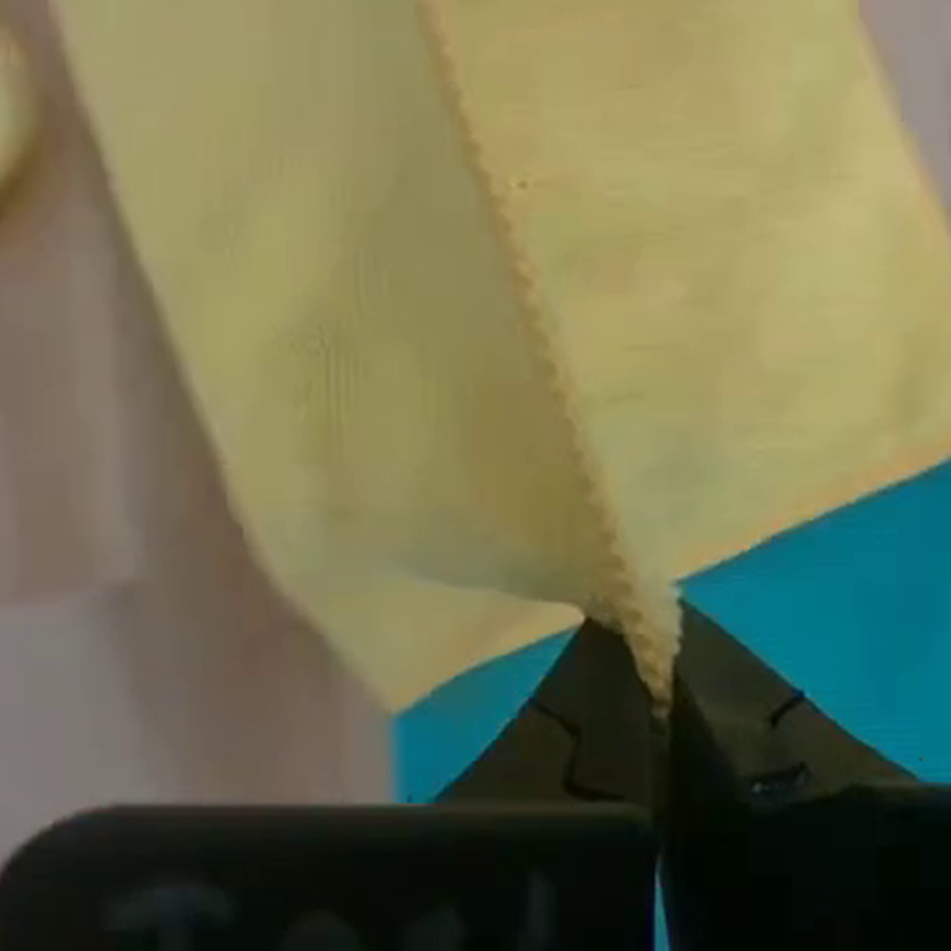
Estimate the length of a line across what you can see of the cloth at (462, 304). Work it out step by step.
Actual size ≈ 17.9 cm
Edges: (199, 405), (903, 136)
Apparent size = √((903 − 199)² + (405 − 136)²) = 754 px
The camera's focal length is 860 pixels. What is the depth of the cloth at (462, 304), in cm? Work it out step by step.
Distance = focal length × actual size ÷ apparent size = 860 × 17.9 ÷ 754 = 20.4 cm
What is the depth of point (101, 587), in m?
0.183
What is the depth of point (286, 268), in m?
0.188
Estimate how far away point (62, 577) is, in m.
0.182
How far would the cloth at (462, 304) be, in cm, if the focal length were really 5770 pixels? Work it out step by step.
Distance = focal length × actual size ÷ apparent size = 5770 × 17.9 ÷ 754 = 137.0 cm
